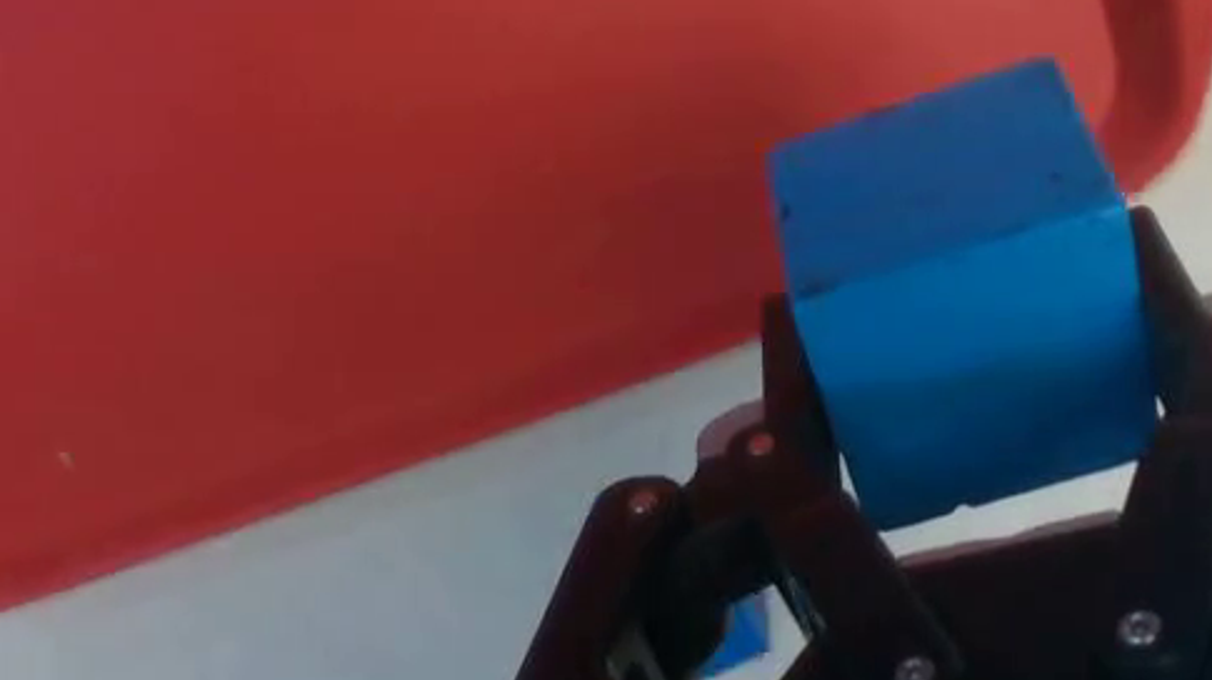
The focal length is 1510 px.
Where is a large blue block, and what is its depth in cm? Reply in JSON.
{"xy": [970, 291], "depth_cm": 19.5}
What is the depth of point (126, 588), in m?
0.423
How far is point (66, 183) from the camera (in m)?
0.348
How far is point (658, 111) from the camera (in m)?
0.349
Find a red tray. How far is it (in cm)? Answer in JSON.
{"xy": [458, 168], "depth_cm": 35.5}
